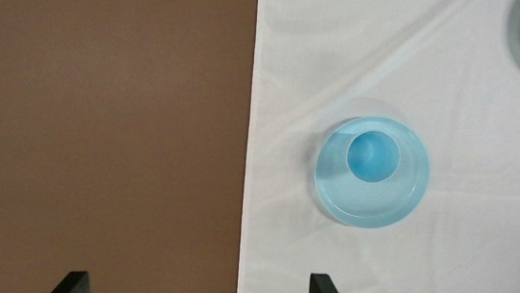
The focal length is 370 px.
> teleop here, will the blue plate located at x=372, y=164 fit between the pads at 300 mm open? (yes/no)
Yes
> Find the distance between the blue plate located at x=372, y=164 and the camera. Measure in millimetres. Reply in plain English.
The range from the camera to the blue plate located at x=372, y=164 is 593 mm.
